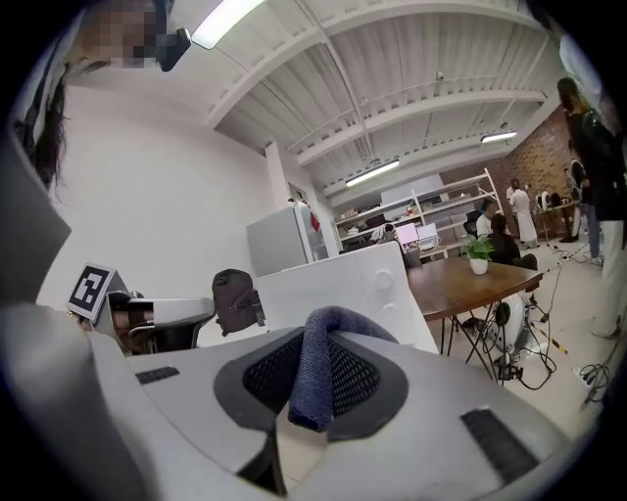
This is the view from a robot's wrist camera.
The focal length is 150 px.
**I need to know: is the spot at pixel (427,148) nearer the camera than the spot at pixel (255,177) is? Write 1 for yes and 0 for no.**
0

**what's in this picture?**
A wrist-camera view of a gripper holding a dark blue cloth in a white workshop-like room, with a wooden table, a potted plant, shelving and several people in the background.

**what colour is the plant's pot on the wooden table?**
The pot is white.

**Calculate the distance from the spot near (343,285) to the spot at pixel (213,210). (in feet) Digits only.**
4.2

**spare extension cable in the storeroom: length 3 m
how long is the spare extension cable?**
3 m

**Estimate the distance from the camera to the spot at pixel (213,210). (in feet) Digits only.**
3.6

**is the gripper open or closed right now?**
It's closed on the item held between its black finger pads.

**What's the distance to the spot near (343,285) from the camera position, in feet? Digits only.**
1.1

